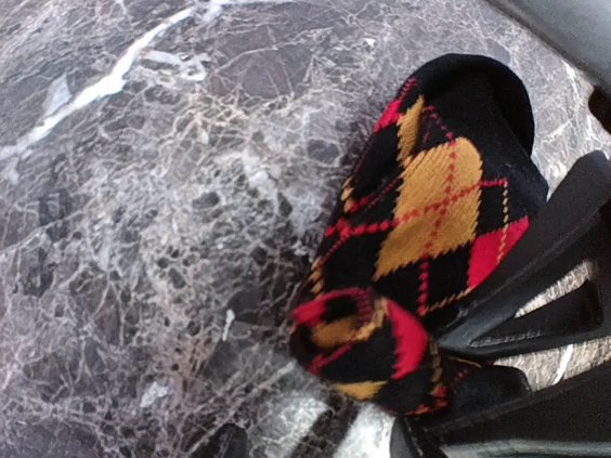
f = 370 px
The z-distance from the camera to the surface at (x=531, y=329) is 10.0 cm.
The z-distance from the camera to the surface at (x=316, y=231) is 11.0 cm.
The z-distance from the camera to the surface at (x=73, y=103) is 9.1 cm.
